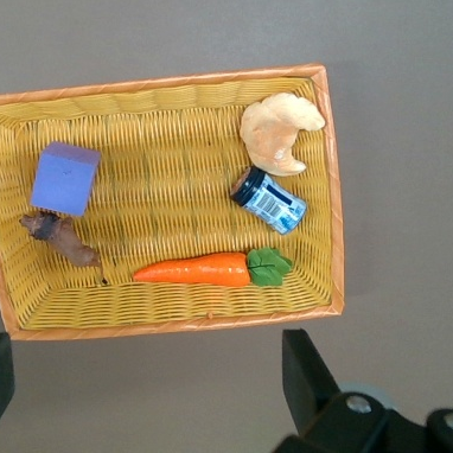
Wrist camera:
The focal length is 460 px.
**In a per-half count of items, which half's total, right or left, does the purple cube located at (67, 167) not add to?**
right

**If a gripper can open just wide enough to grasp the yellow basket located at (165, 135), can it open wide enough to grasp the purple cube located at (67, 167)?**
yes

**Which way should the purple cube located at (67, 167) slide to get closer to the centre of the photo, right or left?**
right

